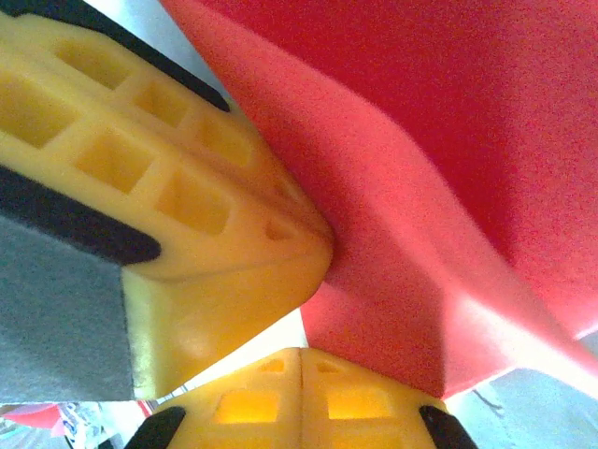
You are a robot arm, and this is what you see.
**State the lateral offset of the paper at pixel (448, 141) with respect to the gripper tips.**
2.0 centimetres to the right

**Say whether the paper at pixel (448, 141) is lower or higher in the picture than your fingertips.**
higher

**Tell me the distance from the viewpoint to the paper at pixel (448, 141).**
5.1 centimetres

